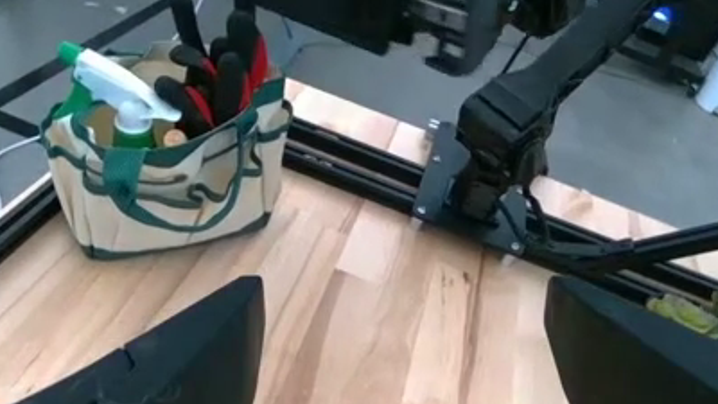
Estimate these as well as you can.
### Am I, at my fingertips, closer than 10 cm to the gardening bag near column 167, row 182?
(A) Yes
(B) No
B

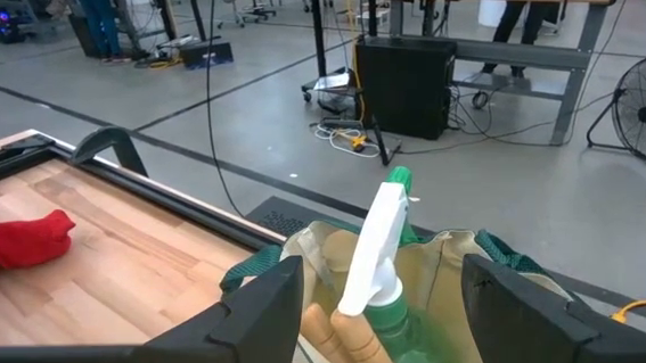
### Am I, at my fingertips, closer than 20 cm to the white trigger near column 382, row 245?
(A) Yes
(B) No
A

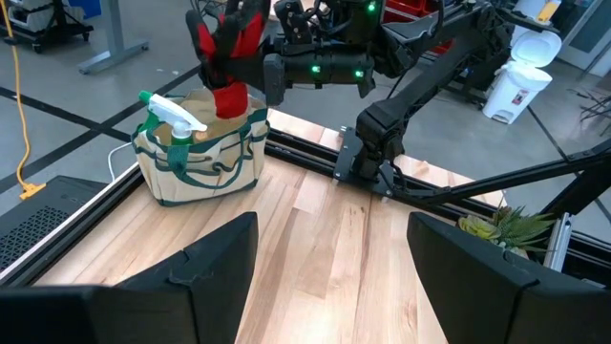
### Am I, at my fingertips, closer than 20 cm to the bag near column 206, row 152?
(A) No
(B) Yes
A

